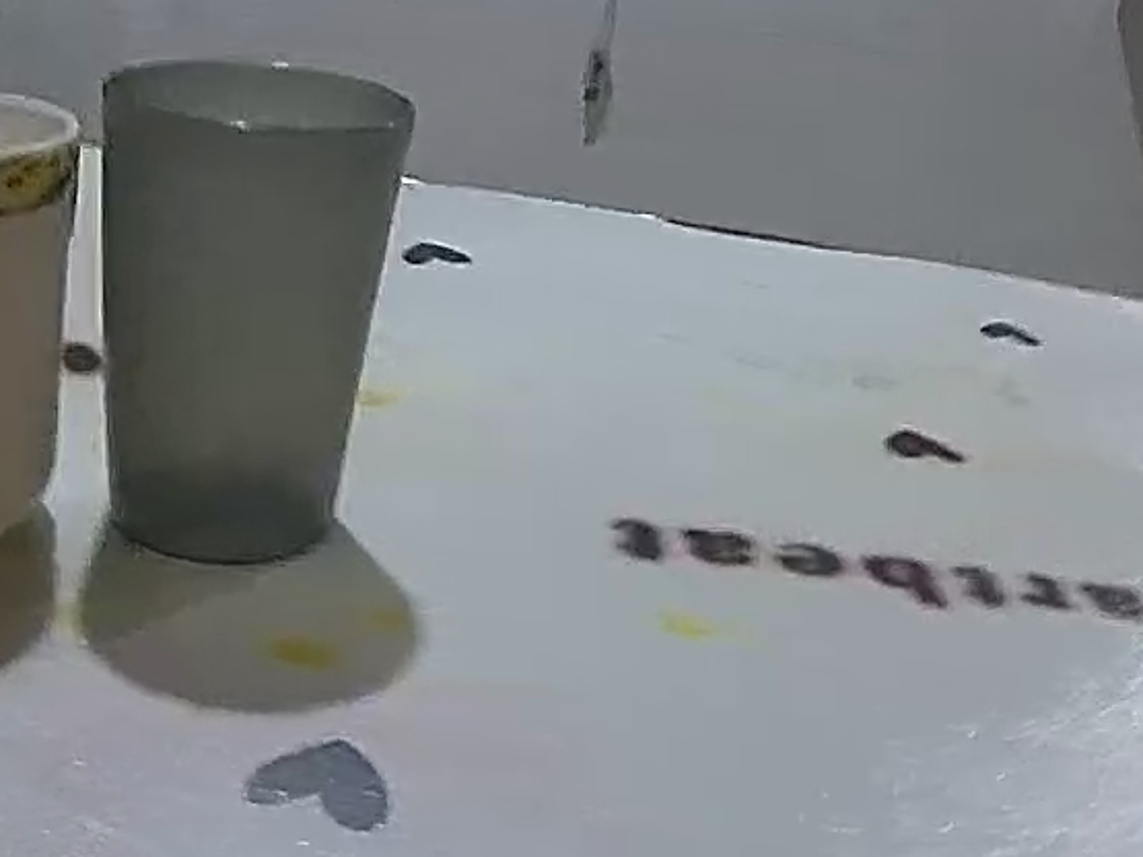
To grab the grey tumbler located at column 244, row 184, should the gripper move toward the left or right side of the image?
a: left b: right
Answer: a
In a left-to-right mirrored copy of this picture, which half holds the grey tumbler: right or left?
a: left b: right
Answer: b
